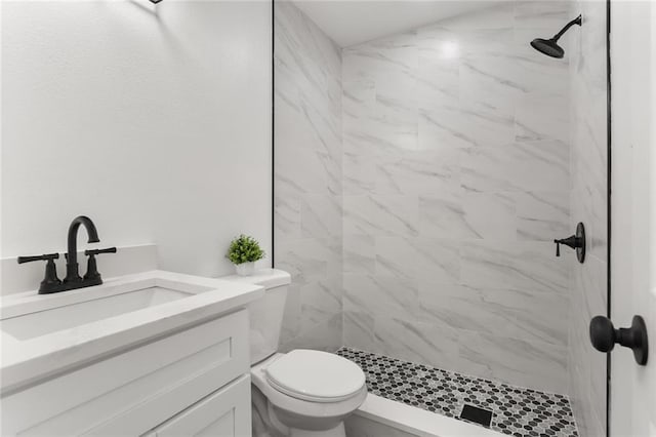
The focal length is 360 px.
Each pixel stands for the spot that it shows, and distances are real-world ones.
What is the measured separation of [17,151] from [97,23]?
533 millimetres

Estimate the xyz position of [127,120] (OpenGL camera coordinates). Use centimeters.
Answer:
(-75, 37, -134)

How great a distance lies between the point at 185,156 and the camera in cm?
157

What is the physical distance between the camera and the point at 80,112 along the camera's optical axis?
120cm

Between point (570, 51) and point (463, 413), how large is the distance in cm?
201

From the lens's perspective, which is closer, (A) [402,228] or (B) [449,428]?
(B) [449,428]

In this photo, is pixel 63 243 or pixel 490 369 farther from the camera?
pixel 490 369

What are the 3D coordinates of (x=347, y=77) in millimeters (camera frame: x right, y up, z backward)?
(151, 1068, -2699)

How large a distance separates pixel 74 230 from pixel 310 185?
4.79ft

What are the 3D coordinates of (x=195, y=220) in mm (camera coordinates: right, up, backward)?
(-602, -7, -1615)

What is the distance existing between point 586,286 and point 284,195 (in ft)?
5.06

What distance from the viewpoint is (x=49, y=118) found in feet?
3.70

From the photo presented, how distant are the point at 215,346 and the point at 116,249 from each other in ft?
1.78

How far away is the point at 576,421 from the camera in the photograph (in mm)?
1750

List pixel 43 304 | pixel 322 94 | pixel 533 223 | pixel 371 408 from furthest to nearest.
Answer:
pixel 322 94 > pixel 533 223 > pixel 371 408 > pixel 43 304

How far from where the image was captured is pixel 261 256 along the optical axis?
1.74m

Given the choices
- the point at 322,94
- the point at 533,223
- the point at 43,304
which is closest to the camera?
the point at 43,304

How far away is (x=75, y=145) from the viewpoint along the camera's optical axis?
1.19m

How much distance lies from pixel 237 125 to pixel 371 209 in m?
1.18

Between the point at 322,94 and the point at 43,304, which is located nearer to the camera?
the point at 43,304

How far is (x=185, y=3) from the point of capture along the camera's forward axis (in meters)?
1.57

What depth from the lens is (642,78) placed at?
488mm

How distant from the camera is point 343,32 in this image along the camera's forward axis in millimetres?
2496
